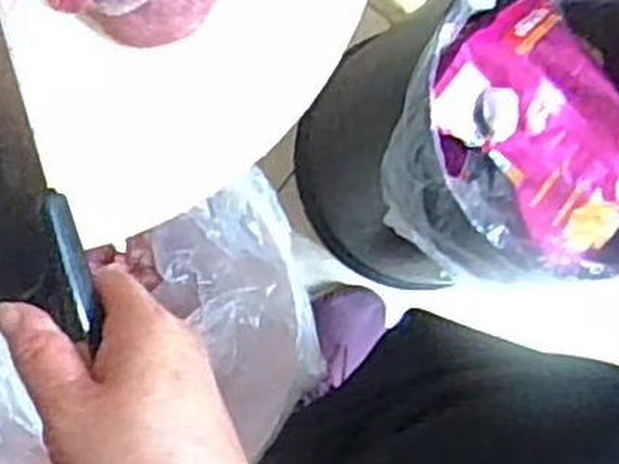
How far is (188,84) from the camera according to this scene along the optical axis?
19.08 inches

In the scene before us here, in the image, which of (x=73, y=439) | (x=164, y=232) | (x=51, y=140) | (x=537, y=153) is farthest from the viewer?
(x=537, y=153)

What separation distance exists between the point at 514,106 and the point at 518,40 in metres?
0.047

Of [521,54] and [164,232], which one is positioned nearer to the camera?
[164,232]

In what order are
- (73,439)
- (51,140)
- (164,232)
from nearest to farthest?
(73,439) → (51,140) → (164,232)

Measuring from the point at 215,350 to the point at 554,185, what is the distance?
24.8cm

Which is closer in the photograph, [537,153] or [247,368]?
[247,368]

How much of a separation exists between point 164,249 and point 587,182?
28.5 cm

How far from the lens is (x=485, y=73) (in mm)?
626

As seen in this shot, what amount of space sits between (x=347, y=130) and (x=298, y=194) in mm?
91

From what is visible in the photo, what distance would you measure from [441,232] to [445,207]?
28 mm

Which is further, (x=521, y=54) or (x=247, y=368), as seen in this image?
(x=521, y=54)

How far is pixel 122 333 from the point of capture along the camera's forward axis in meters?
0.312

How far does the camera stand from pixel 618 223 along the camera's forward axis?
628mm

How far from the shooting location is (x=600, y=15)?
28.59 inches

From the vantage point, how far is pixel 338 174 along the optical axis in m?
0.728

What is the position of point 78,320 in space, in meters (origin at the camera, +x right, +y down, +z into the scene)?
(-0.085, 0.032, 0.321)

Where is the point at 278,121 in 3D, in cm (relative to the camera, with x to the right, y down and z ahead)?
(-1.7, -5.7, 48.3)

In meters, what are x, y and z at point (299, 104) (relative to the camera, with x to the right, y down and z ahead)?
(-0.007, -0.065, 0.484)

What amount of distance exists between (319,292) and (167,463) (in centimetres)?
46.8

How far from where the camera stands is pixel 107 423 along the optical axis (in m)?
0.290

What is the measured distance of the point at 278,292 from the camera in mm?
549

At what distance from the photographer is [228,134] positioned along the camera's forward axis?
485mm
